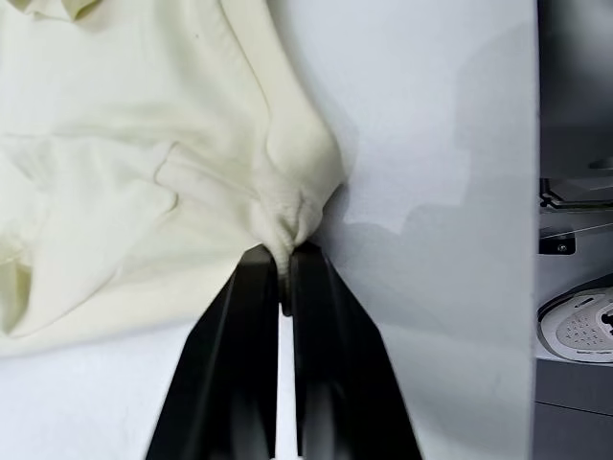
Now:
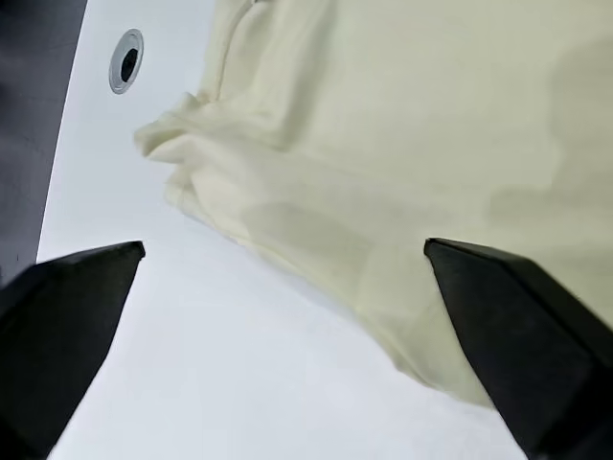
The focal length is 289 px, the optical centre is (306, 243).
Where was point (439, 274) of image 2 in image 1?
on the gripper
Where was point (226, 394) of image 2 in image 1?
out of view
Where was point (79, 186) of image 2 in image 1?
out of view
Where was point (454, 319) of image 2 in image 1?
on the gripper
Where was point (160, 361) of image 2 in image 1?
out of view
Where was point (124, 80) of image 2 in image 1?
out of view
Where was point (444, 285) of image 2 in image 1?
on the gripper
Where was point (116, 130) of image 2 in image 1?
out of view
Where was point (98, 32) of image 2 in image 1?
out of view
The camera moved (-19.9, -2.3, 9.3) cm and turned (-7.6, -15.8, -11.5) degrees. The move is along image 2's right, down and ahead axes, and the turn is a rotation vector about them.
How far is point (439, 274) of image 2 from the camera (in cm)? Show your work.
Same point in image 1: it moves with the camera, so can't triangulate
Estimated depth ≈ 9.1 cm
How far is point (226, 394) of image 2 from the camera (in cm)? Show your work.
Same point in image 1: out of view, so can't triangulate
Estimated depth ≈ 19.6 cm
